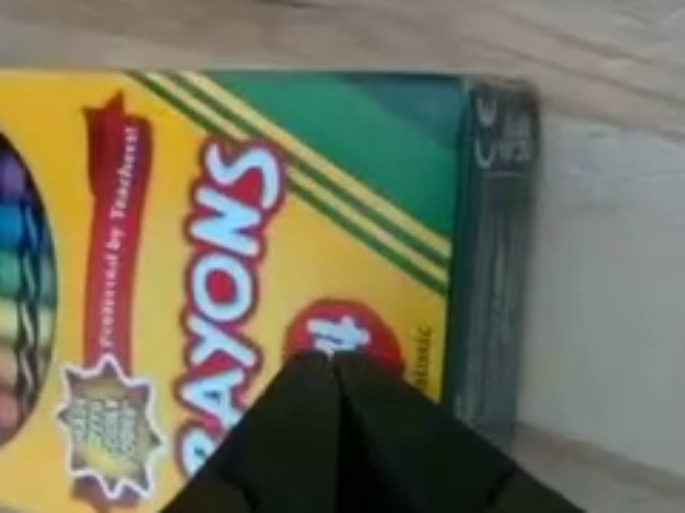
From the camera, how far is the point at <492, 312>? Around 126 millimetres.
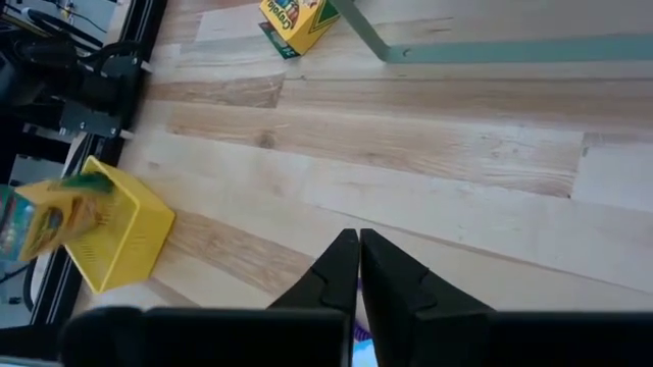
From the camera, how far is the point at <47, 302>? Around 493 millimetres.
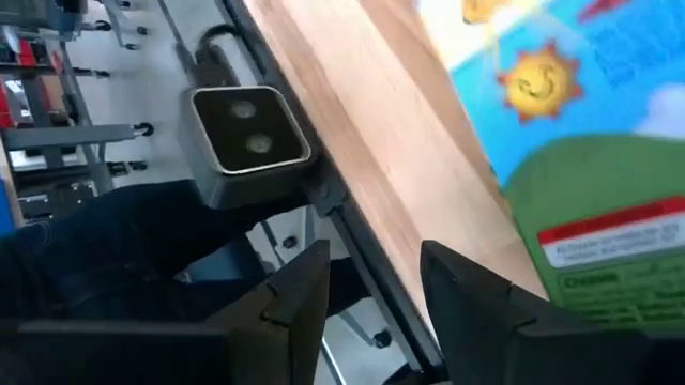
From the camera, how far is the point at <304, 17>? Around 153 millimetres.
